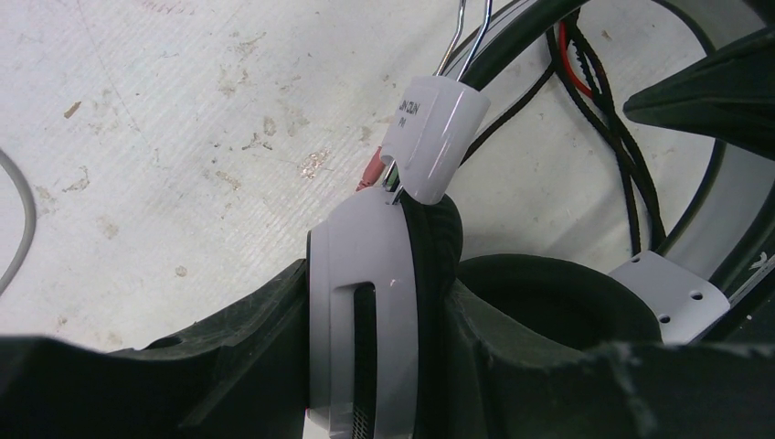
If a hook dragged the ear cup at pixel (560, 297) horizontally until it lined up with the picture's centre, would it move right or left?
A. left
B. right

A

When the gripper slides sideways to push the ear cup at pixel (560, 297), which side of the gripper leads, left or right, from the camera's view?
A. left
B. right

B

